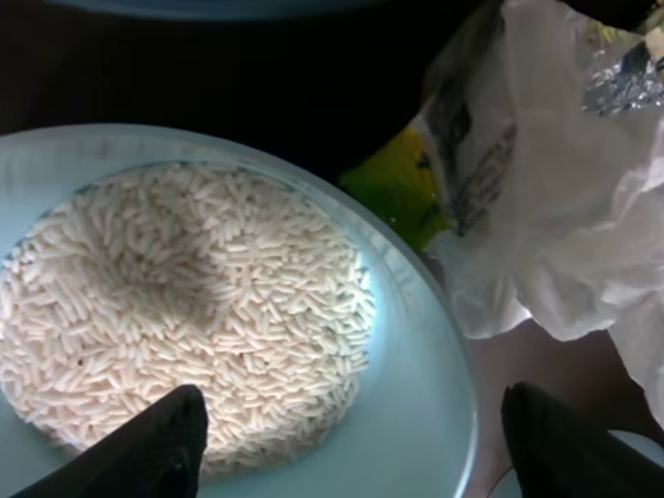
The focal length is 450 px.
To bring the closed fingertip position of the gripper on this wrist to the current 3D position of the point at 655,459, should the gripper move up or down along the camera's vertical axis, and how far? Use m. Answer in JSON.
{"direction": "down", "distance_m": 0.037}

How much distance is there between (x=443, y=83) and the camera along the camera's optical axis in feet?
0.23

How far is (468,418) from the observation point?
0.279 feet

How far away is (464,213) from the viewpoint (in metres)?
0.07

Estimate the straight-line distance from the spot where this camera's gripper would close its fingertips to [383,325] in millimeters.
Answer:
28

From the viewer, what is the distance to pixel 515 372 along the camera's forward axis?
14.0 cm

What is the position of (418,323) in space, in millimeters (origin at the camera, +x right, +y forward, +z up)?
(19, 95, -16)

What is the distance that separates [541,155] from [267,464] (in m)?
0.11

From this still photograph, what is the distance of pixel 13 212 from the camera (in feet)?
0.29

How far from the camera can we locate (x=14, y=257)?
10.0 cm

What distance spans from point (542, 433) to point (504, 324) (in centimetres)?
2.6

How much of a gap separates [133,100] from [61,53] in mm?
17

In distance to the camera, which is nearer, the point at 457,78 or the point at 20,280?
the point at 457,78

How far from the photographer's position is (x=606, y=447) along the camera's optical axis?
0.208ft

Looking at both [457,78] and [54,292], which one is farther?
[54,292]

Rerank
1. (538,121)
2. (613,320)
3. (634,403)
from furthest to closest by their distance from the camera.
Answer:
(634,403)
(613,320)
(538,121)

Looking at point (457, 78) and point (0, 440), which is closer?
point (457, 78)

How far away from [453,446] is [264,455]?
0.06 metres

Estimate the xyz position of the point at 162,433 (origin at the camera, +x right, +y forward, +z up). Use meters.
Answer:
(-0.028, 0.077, -0.031)

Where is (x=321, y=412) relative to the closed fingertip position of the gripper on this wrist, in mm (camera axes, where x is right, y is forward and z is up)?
(-7, 34, -13)

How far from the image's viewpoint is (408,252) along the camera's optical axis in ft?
0.23

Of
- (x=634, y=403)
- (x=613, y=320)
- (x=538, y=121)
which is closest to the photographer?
(x=538, y=121)

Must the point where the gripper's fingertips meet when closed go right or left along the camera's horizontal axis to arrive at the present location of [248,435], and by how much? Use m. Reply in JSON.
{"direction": "left", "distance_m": 0.027}

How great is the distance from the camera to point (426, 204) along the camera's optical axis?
73mm

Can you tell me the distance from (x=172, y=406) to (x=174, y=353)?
0.101ft

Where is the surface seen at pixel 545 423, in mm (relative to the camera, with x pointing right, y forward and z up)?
(37, 76, -30)

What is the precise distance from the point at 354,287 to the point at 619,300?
0.06 meters
